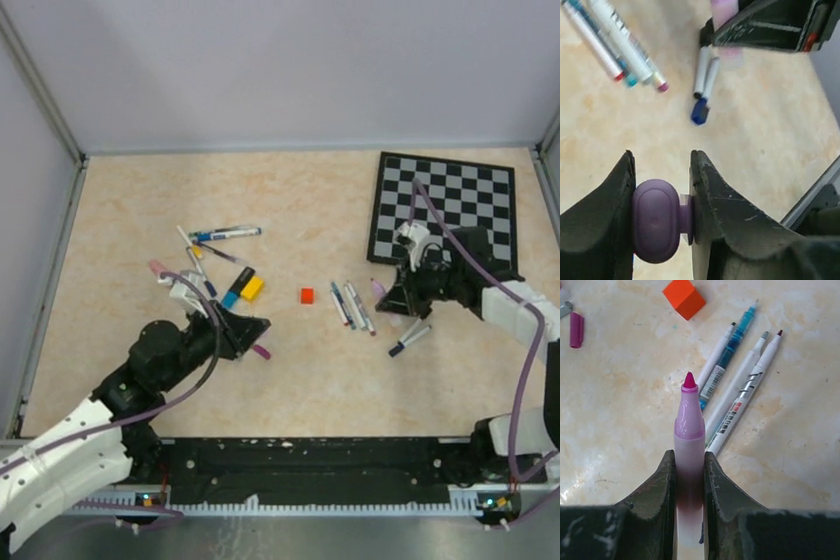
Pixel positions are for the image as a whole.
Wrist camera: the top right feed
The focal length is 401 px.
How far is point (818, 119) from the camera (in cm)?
67.0
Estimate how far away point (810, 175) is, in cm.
58.9
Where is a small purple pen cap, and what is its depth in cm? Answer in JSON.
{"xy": [661, 219], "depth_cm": 11.2}
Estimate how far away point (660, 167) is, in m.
0.377
